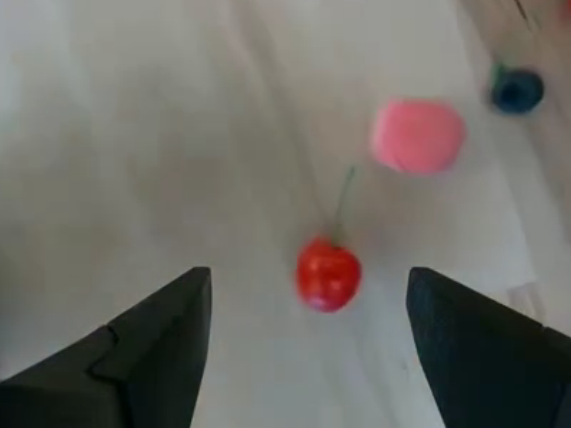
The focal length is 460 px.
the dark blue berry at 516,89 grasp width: 1.6 cm.
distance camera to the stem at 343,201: 17.0 cm.
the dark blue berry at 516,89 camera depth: 15.2 cm.
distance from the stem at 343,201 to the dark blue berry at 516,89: 6.9 cm.
